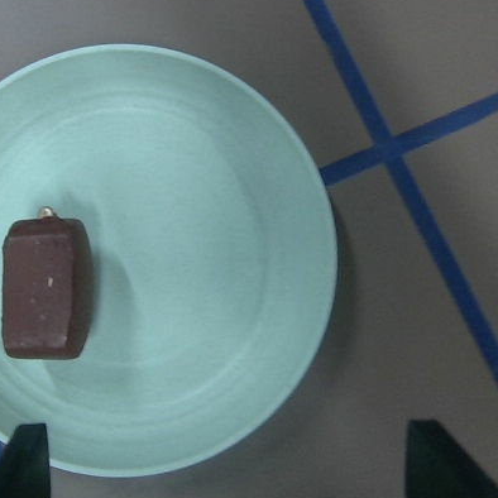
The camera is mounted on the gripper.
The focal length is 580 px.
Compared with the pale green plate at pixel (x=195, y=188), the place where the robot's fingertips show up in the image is lower.
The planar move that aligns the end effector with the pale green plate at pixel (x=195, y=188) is 0.4cm left and 6.2cm up.
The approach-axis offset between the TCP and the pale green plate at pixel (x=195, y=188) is 13.8cm.
